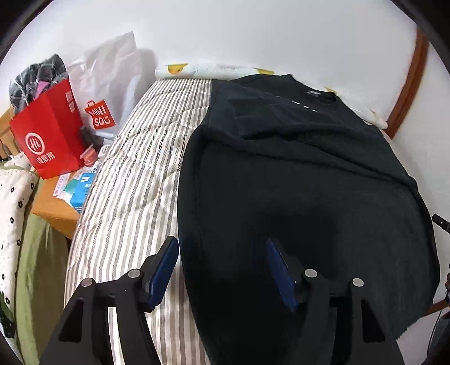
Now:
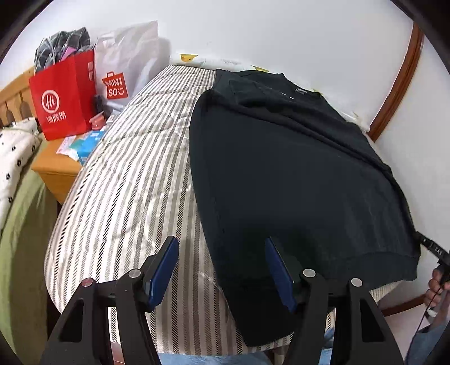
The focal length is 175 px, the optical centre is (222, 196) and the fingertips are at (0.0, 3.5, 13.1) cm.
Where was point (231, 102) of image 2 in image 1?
[232, 137]
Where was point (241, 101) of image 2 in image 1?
[245, 135]
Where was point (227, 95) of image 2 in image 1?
[227, 127]
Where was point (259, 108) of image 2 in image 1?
[270, 139]
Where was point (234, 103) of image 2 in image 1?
[237, 138]
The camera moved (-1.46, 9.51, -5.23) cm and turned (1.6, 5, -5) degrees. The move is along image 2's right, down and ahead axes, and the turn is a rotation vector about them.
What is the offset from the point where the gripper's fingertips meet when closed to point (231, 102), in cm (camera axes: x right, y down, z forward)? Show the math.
In image 1: (232, 137)
Lens distortion: too large to triangulate
Estimated depth ≈ 27.4 cm
Right of the camera ≈ 1.6 cm
Down from the camera ≈ -16.6 cm
From the fingertips = (right, down, depth) − fingertips = (1.6, -16.6, 27.4) − (0.0, 3.5, 13.1) = (1.6, -20.1, 14.3) cm
Between the fingers? no
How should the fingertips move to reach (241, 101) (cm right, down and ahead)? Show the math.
In image 1: (245, 135)
Lens distortion: too large to triangulate
Estimated depth ≈ 28.0 cm
Right of the camera ≈ 3.4 cm
Down from the camera ≈ -17.1 cm
From the fingertips = (right, down, depth) − fingertips = (3.4, -17.1, 28.0) − (0.0, 3.5, 13.1) = (3.4, -20.6, 14.9) cm
Between the fingers? no
